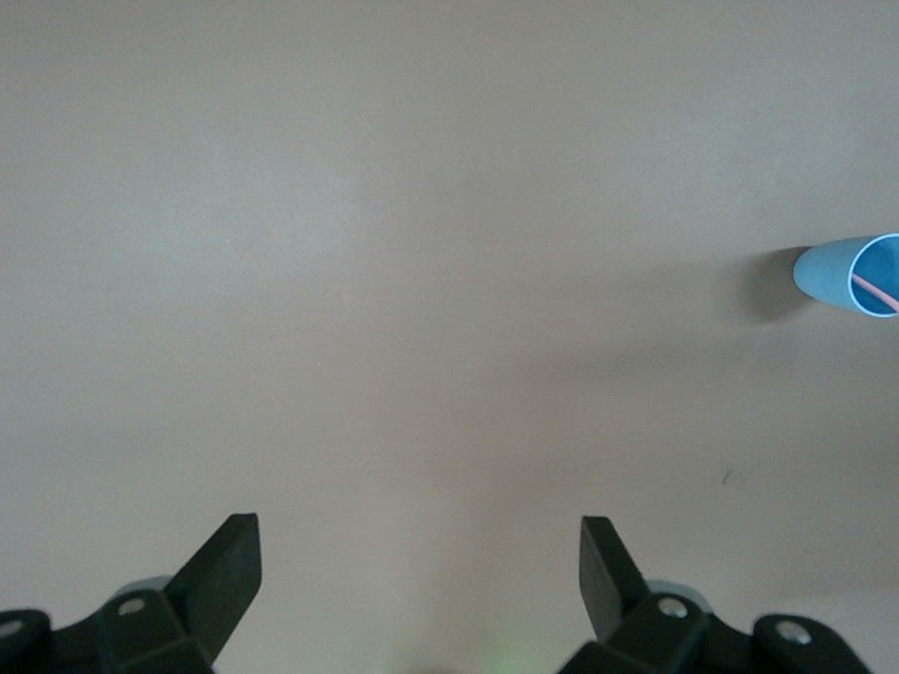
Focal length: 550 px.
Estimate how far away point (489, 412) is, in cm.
62.7
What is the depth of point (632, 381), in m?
0.622
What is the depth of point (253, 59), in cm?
55.6
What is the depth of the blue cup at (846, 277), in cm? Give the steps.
Physical size ≈ 6.9 cm
Edge pixels: (846, 239), (846, 308)
Size in pixels = 308 − 239 = 69 px
Distance from the camera = focal length × physical size / size in pixels = 550 × 6.9 / 69 = 55.0 cm
